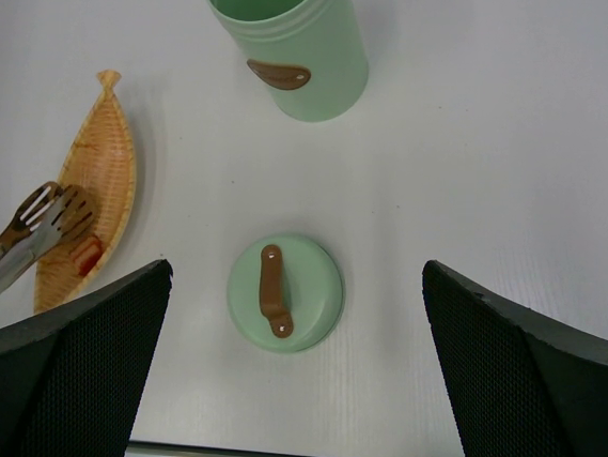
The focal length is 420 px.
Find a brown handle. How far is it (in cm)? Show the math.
Pixel: (274, 307)
Edge pixels: (265, 247), (280, 338)
Span in pixels = sqrt((280 - 265)^2 + (338 - 247)^2) = 92 px
Real span ≈ 8.0 cm
Depth = focal length * real span / span in pixels = 420 * 8.0 / 92 = 36.5 cm
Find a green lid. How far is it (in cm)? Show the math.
Pixel: (311, 286)
Edge pixels: (285, 234), (285, 351)
Span in pixels = 351 - 234 = 117 px
Real span ≈ 10.2 cm
Depth = focal length * real span / span in pixels = 420 * 10.2 / 117 = 36.6 cm
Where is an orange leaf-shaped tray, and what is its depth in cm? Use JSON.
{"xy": [100, 160], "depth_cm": 47.9}
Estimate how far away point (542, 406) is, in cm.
7.4
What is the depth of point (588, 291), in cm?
32.6
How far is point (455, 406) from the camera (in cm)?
11.7
